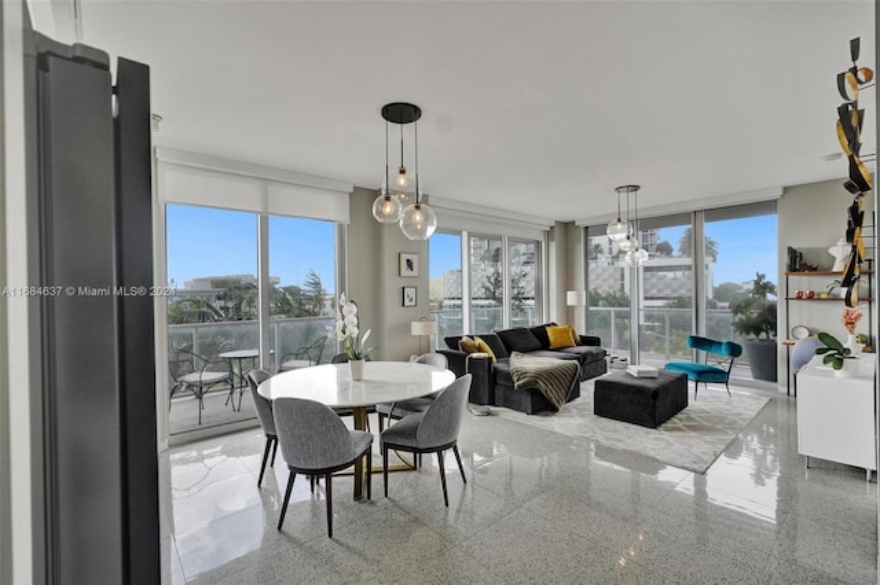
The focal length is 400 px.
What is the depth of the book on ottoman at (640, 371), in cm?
438.7
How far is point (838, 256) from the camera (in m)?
4.572
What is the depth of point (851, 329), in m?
3.146
